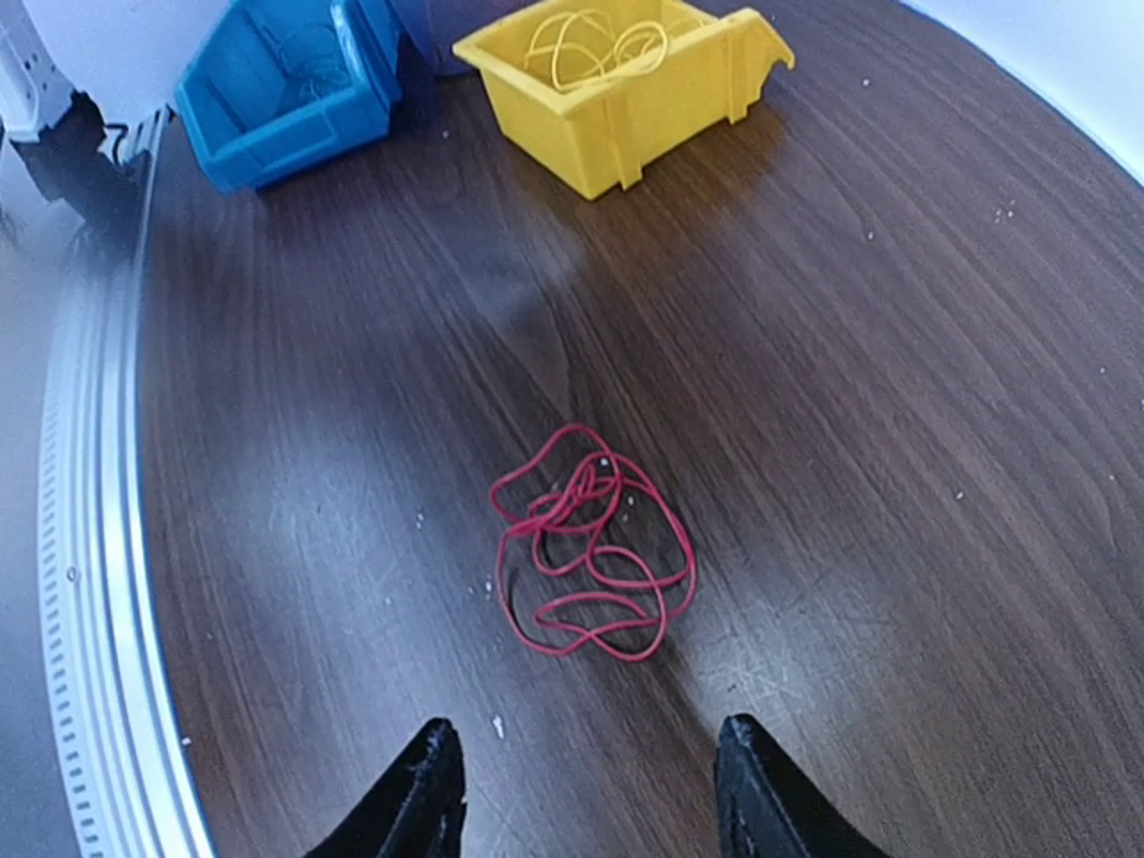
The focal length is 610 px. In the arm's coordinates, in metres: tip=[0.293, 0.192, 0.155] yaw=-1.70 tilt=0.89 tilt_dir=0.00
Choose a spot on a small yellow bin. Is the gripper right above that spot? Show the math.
Small yellow bin: at (597, 133)
Going straight down, the gripper lands at: (650, 724)
Error right in the picture ≈ -0.006 m
Error up in the picture ≈ 0.277 m
Picture right, in the arm's axes = (cos(yaw), sin(yaw)) = (cos(-1.70), sin(-1.70)) = (-0.129, -0.992)
Picture up, in the arm's axes = (-sin(yaw), cos(yaw)) = (0.992, -0.129)
Move = error right × picture right + error up × picture up = -0.006 × (-0.129, -0.992) + 0.277 × (0.992, -0.129) = (0.276, -0.030) m
Target = tip + move = (0.293, 0.192) + (0.276, -0.030) = (0.569, 0.162) m
Distance to move = √(0.276² + (-0.030)²) = 0.278 m
Lined up (within 0.02 m)? 0.278 ≥ 0.02, so no
